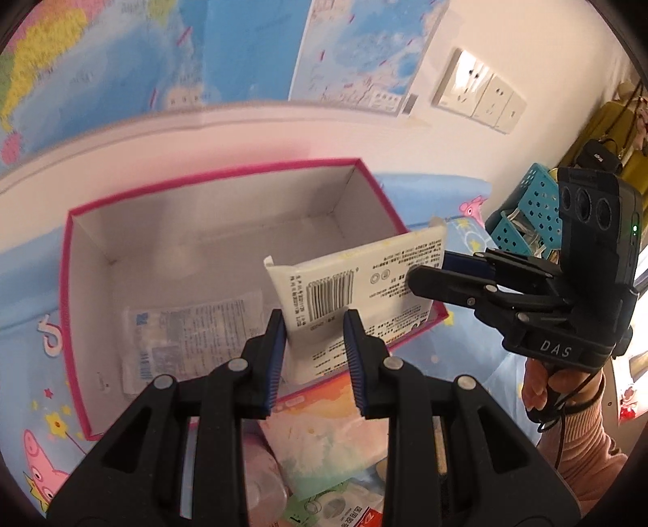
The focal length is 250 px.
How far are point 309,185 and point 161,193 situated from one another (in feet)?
0.462

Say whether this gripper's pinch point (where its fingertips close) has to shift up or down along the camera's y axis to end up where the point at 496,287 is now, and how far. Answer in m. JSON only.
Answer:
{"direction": "up", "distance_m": 0.018}

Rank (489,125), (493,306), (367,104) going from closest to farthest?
1. (493,306)
2. (367,104)
3. (489,125)

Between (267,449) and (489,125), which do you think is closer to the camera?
(267,449)

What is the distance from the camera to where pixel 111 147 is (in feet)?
0.472

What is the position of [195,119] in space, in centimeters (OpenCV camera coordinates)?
(-9.8, -11.2, 16.7)

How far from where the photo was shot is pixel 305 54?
153 mm

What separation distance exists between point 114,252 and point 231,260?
5.10 inches

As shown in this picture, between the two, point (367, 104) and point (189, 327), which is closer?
point (189, 327)

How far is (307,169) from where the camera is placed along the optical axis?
8.76 inches

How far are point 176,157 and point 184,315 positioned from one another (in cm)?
14.3

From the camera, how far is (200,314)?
0.665 ft

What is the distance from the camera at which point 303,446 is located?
13.4 centimetres

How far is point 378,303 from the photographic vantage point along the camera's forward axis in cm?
13.0

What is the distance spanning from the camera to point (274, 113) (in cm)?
19.4

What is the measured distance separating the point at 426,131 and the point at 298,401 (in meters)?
0.333

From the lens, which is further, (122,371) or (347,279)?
(122,371)

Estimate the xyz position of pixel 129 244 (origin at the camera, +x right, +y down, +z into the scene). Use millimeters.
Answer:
(-182, -11, 198)

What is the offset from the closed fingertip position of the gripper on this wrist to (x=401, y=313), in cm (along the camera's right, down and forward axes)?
(5.4, 0.1, 1.3)

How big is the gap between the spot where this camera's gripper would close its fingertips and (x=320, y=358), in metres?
0.021

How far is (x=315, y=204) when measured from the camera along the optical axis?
0.277m

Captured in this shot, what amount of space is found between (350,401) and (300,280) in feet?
0.392

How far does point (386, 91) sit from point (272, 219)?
7.31 inches

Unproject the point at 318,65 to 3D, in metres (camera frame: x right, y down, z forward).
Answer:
(0.004, -0.159, 0.166)

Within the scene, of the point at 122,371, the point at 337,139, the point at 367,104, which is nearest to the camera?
the point at 122,371

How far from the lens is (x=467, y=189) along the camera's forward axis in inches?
16.06

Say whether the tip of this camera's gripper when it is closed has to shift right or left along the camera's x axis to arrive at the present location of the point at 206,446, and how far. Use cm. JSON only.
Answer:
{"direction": "left", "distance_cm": 2.5}
